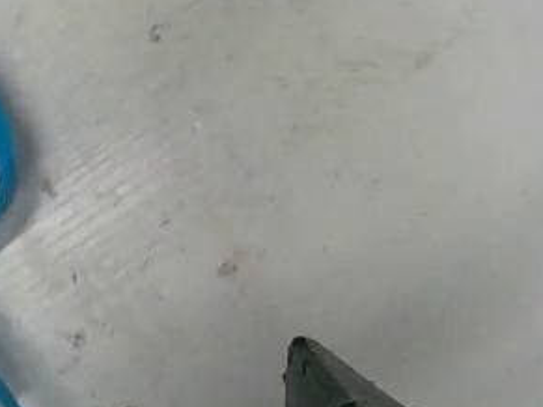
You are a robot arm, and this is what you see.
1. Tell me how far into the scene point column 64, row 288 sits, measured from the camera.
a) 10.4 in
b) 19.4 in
a
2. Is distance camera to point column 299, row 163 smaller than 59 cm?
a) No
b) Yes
b
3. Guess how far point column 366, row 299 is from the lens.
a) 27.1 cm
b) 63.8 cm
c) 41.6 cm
a
